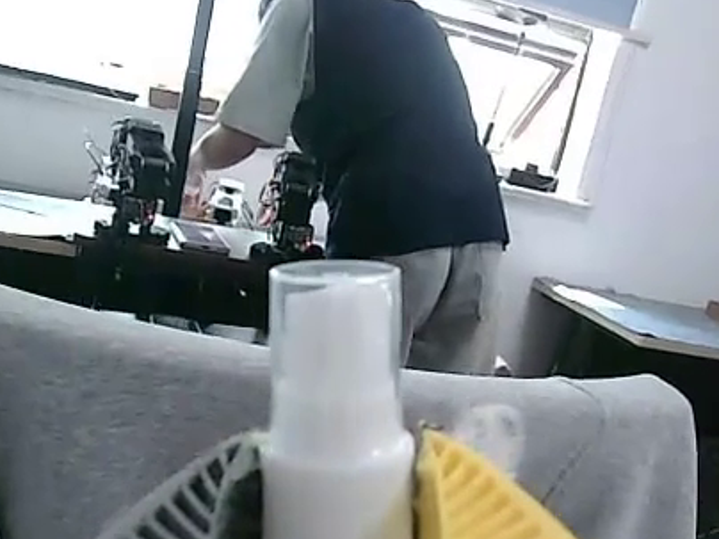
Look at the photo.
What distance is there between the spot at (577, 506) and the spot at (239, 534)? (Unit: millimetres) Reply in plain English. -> Straight-line distance, the spot at (577, 506) to the spot at (239, 534): 452 millimetres.
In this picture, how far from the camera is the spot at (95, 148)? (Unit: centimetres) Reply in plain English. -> Measured from the camera, the spot at (95, 148) is 208.3 centimetres away.
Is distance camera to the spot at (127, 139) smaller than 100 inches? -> yes
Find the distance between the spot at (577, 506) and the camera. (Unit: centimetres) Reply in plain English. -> The spot at (577, 506) is at a depth of 51.3 centimetres.
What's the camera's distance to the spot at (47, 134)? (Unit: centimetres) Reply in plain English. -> The range from the camera to the spot at (47, 134) is 205.7 centimetres.
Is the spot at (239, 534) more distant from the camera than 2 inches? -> yes
